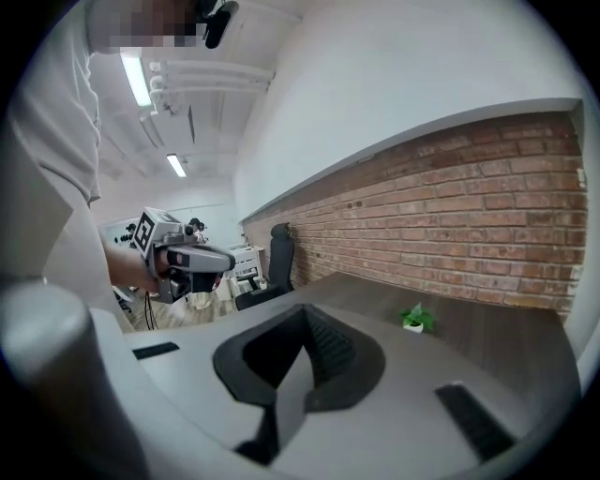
Check the photo: how much farther is the surface at 182,157 than the surface at 382,258? No need to be exact. by 6 feet
What's the camera-distance offset of the surface at 262,230 beyond the surface at 297,176? No need to be exact. I'd say 5 feet.
What's the range from the camera to the surface at 217,190? No need to be exact. It's 13 feet away.
